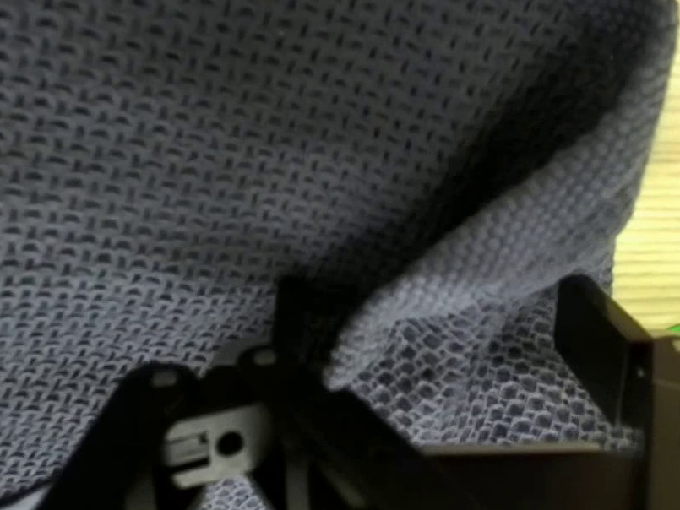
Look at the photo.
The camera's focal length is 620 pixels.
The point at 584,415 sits 17cm from the camera.
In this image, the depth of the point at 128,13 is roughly 12cm.
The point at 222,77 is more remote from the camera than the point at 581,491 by 4cm.
